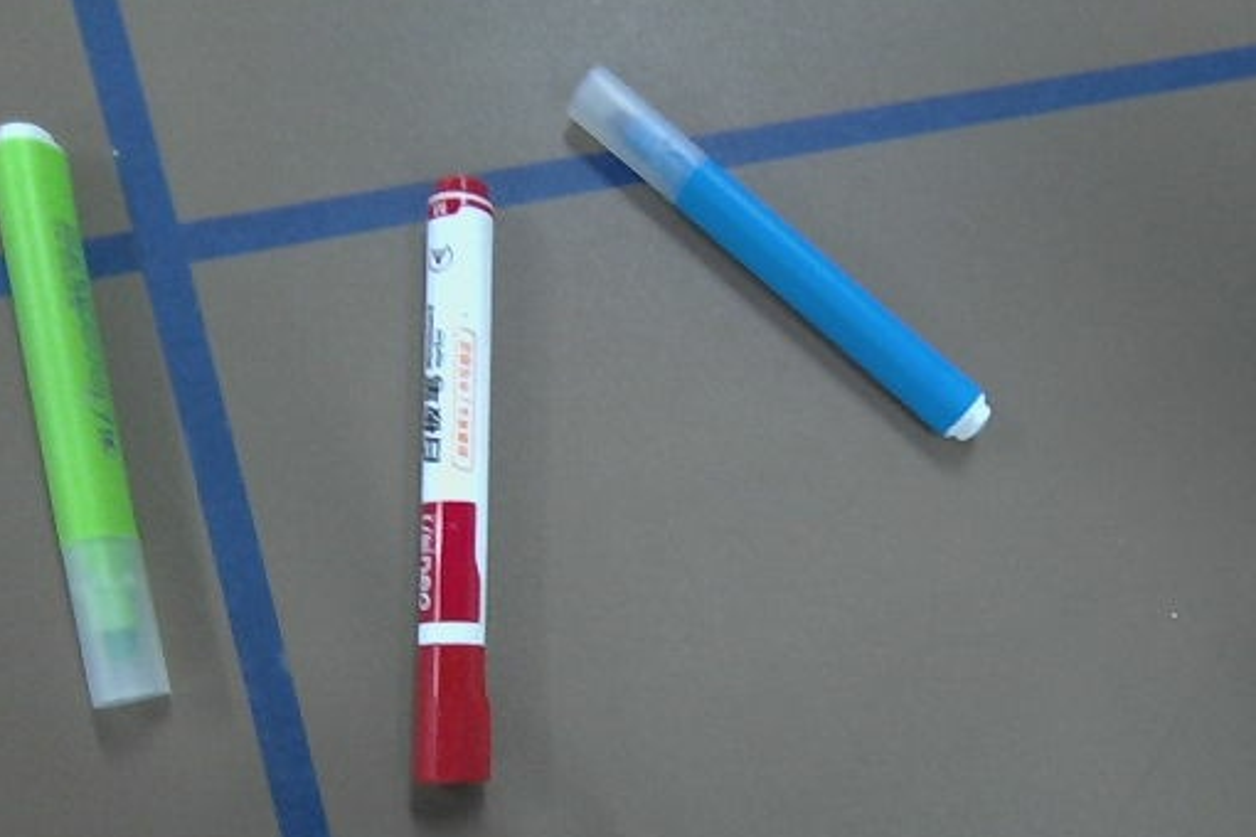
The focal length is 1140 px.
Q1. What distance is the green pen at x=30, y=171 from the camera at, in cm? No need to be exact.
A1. 25 cm

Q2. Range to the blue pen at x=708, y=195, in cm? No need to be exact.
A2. 29 cm

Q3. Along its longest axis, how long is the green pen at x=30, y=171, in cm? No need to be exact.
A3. 13 cm

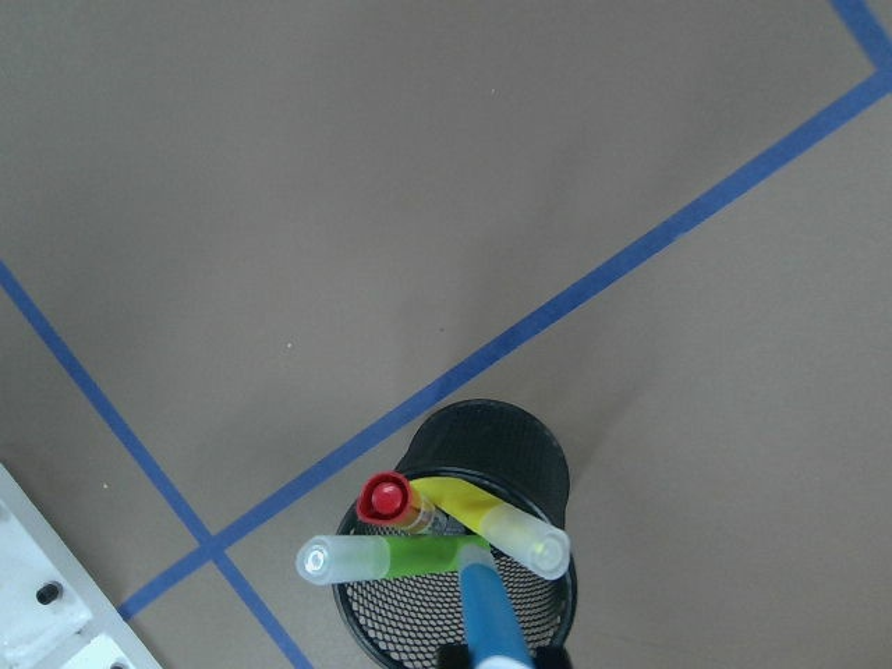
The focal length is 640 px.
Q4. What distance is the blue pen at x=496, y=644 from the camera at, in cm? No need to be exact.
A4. 15 cm

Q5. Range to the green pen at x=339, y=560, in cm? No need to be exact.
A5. 18 cm

